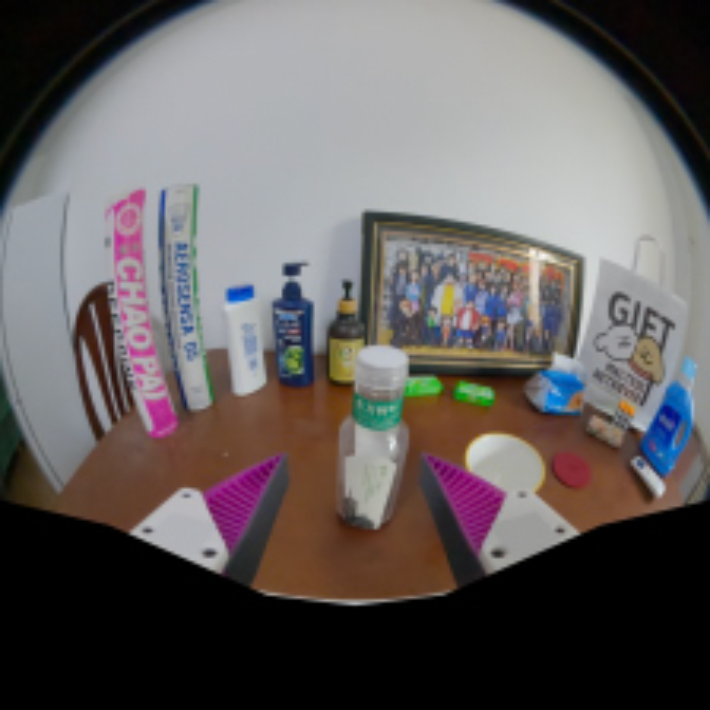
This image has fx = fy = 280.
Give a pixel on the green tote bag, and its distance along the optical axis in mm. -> I can't answer that: there isn't a green tote bag in the photo.
Check whether the camera can see a wooden counter. (yes/no) -> yes
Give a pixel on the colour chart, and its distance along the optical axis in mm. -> No colour chart in view, so I can't say.
